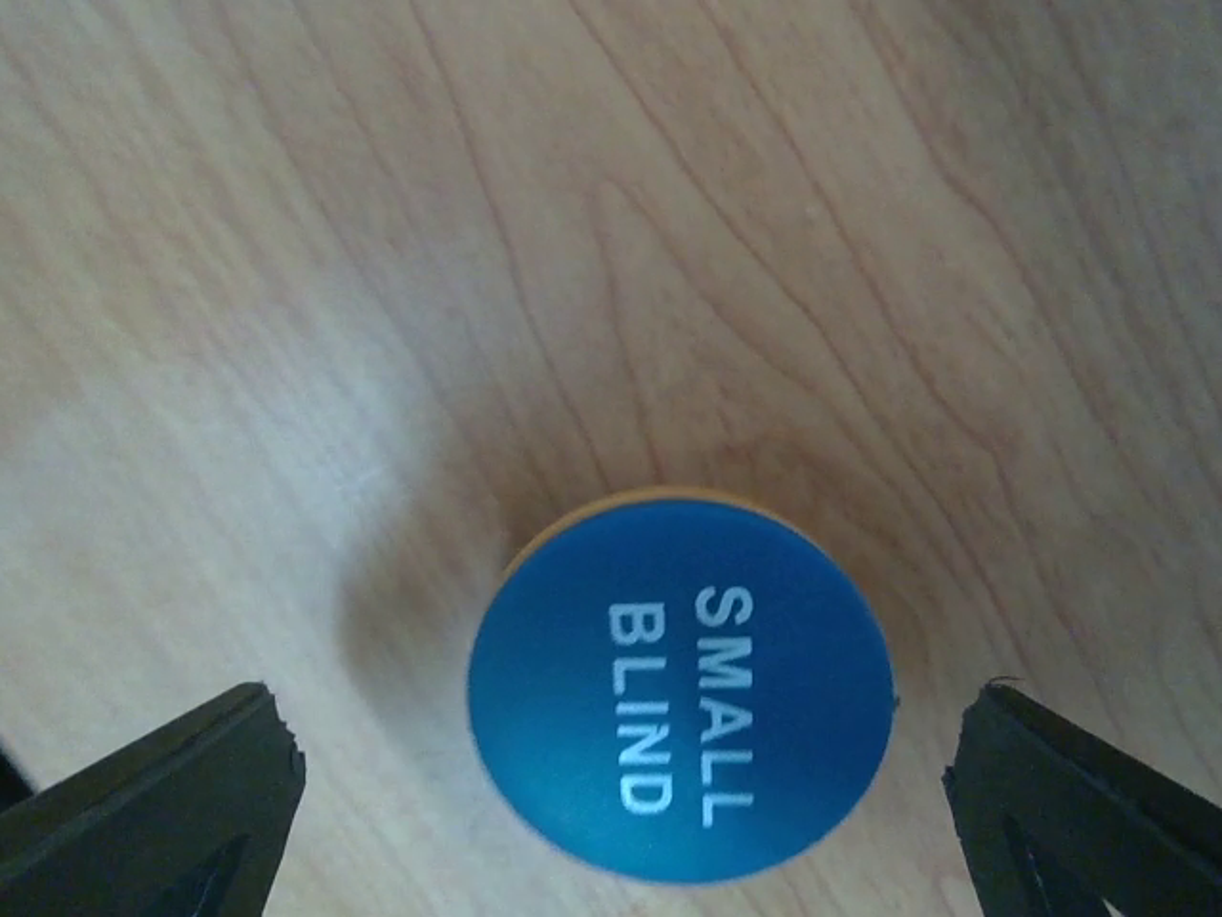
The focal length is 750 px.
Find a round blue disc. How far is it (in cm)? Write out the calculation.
Position in the image: (680, 692)
Edges: (487, 612), (877, 768)
Apparent size = √((877 - 487)² + (768 - 612)²) = 420 px
Real size ≈ 4.8 cm
Distance from the camera = focal length · real size / apparent size = 750 · 4.8 / 420 = 8.6 cm
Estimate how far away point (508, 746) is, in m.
0.087
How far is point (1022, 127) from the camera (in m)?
0.085
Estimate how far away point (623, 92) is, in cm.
8.8
